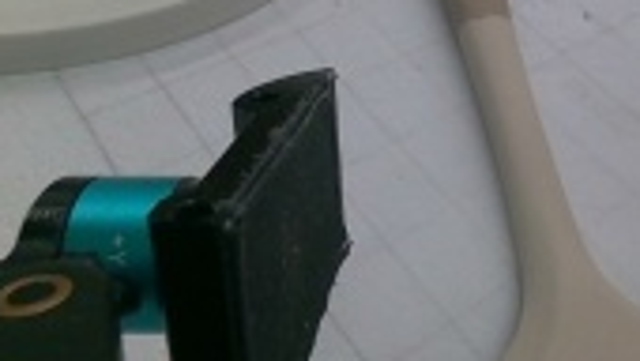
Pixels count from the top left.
> please estimate depth for the spot at (574, 103)
214 millimetres
> Is it the spot at (288, 265) or the spot at (457, 129) that's farther from the camera?
the spot at (457, 129)
> What's the z-distance of the spot at (129, 152) from the camera?
207 millimetres
> How far away from the viewer does the spot at (476, 186) sit?
198 millimetres
> Estimate depth: the spatula at (528, 204).
191 millimetres
> If I'm looking through this camera, how far away is the spot at (596, 77)?
220 millimetres
> how far away is the spatula at (528, 204) from the spot at (163, 5)
108 millimetres
